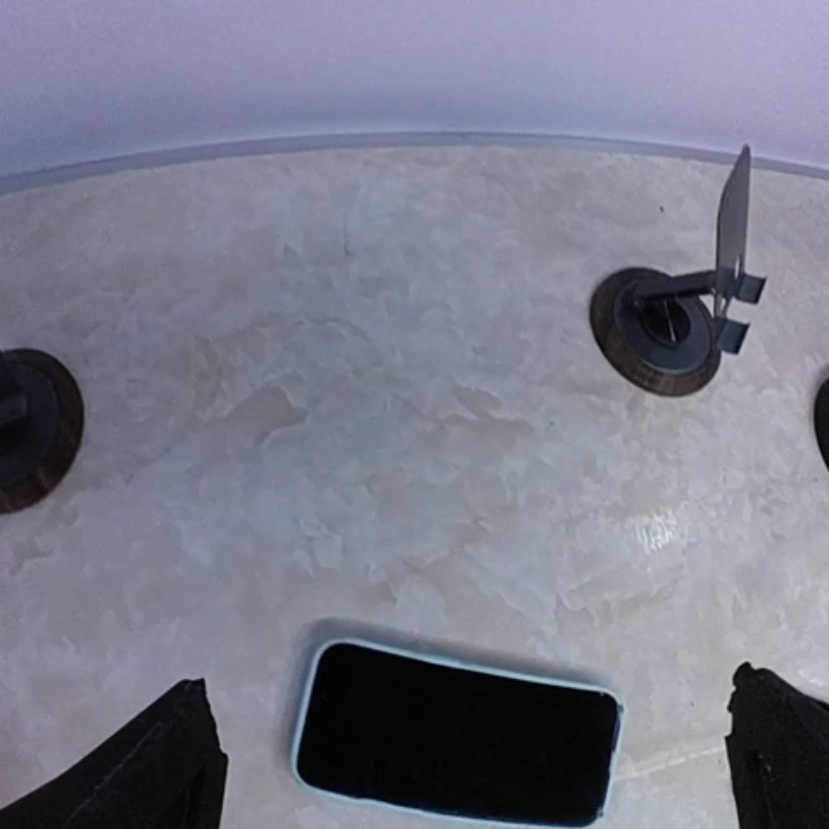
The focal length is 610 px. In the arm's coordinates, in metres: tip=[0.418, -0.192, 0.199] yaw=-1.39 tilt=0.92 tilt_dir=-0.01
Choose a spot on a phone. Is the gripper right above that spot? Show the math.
Phone: pixel (417, 733)
Going straight down, the gripper lands at: (381, 697)
Error right in the image: about 0.015 m
Error up in the image: about -0.016 m
Image right, in the arm's axes = (cos(yaw), sin(yaw)) = (cos(-1.39), sin(-1.39)) = (0.180, -0.984)
Image up, in the arm's axes = (-sin(yaw), cos(yaw)) = (0.984, 0.180)
Move = error right * image right + error up * image up = 0.015 * (0.180, -0.984) + (-0.016) * (0.984, 0.180) = (-0.013, -0.018) m
Target = tip + move = (0.418, -0.192) + (-0.013, -0.018) = (0.405, -0.210) m
Length of the move = sqrt((-0.013)^2 + (-0.018)^2) = 0.022 m
Lined up (within 0.02 m)? 0.022 >= 0.02, so no
